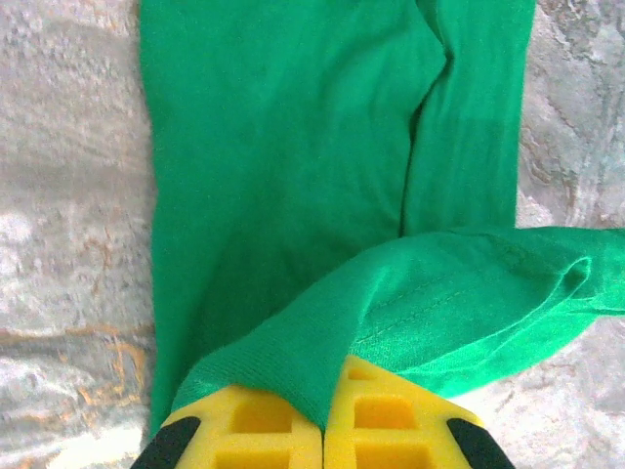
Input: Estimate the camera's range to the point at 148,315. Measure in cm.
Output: around 14.8 centimetres
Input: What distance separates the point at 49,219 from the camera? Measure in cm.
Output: around 12.7 centimetres
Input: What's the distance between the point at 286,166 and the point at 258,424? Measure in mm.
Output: around 115 millimetres
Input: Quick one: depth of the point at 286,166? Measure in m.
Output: around 0.167 metres
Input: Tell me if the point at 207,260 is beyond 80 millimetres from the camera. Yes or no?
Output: yes
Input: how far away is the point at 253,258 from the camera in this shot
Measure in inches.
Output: around 6.5 inches
